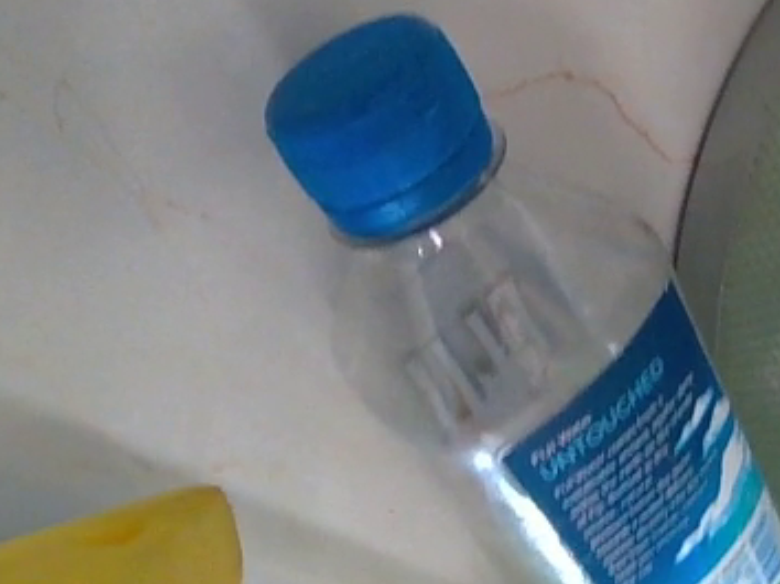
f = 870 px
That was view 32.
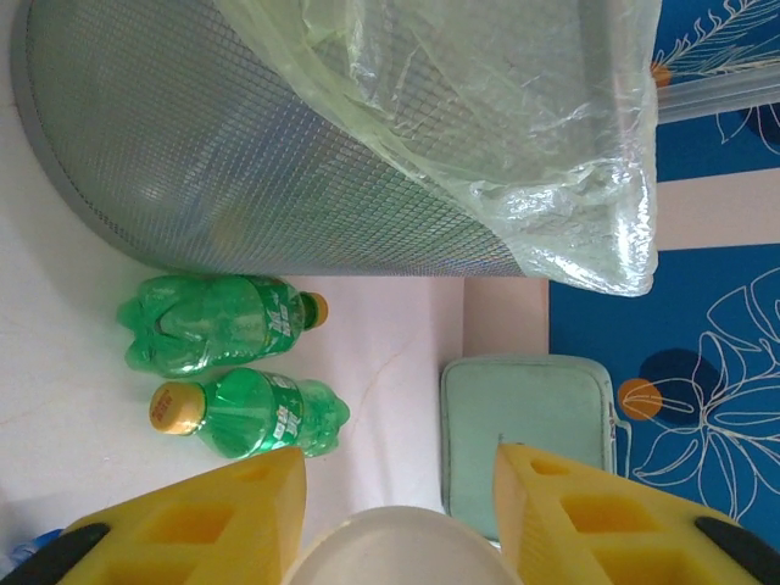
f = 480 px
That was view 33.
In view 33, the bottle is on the left.
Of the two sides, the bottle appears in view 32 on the right.
